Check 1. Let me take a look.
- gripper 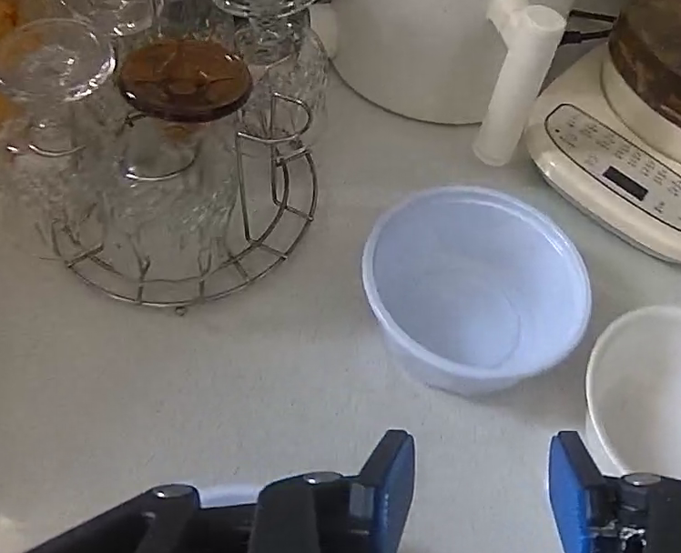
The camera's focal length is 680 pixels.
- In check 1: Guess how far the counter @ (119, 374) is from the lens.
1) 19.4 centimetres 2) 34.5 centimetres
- 2) 34.5 centimetres
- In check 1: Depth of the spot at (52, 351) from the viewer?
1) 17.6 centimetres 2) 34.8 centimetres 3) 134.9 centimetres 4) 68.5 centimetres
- 2) 34.8 centimetres
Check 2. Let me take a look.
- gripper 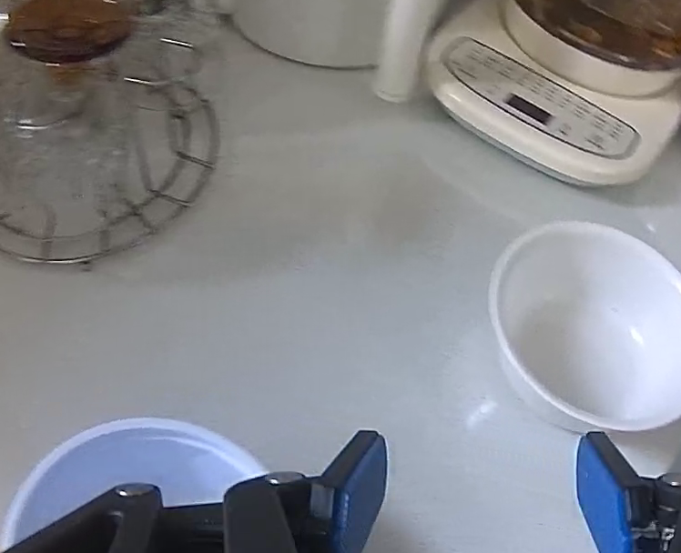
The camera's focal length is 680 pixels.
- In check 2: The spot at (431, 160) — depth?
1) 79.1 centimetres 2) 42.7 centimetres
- 2) 42.7 centimetres
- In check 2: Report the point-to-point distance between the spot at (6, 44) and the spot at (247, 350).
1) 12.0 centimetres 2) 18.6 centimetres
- 2) 18.6 centimetres
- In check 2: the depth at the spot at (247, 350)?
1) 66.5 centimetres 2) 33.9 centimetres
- 2) 33.9 centimetres
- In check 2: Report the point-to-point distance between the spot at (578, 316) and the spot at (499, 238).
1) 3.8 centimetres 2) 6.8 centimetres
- 2) 6.8 centimetres
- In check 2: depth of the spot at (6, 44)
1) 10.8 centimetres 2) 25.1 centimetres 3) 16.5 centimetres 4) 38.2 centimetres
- 2) 25.1 centimetres
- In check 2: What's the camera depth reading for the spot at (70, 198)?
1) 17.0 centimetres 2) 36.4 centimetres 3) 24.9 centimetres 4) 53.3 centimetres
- 2) 36.4 centimetres
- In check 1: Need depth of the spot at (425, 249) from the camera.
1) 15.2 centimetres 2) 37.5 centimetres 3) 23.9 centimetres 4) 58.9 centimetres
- 2) 37.5 centimetres
